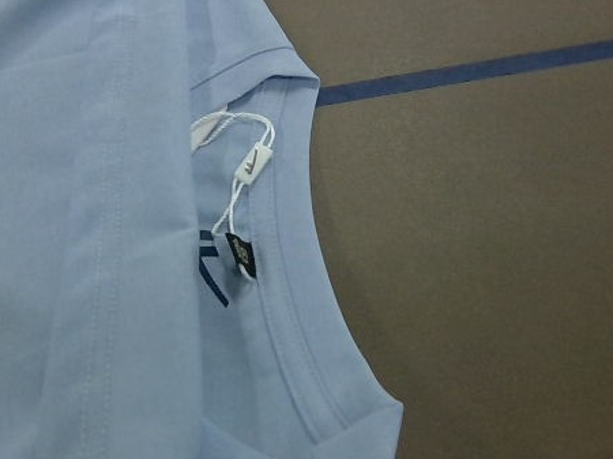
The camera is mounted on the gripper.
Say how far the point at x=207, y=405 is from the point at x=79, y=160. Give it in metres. ~0.112 metres.
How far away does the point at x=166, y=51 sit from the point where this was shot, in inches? ~10.8 inches.
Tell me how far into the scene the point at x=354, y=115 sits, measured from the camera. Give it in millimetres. ~268 millimetres.
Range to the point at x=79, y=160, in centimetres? ~25.1 centimetres.
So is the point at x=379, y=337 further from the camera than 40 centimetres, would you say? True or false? False.
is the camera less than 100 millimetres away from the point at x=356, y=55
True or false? False.
